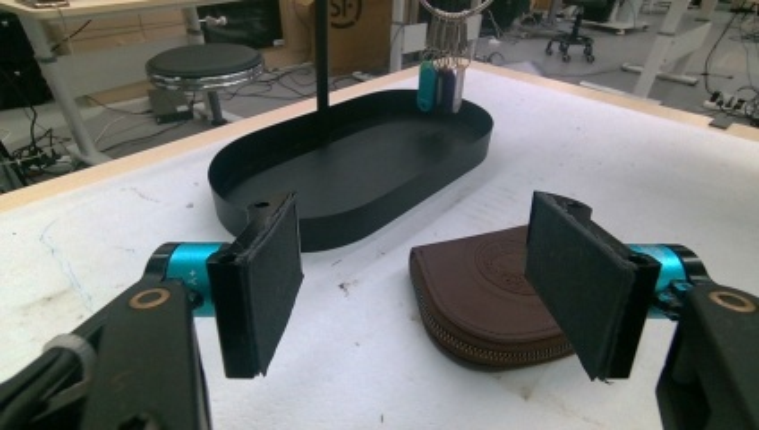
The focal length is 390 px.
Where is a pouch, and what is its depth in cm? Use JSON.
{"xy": [487, 296], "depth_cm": 21.0}
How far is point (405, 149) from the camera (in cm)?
40.2
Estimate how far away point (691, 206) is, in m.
0.333
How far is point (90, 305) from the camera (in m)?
0.231
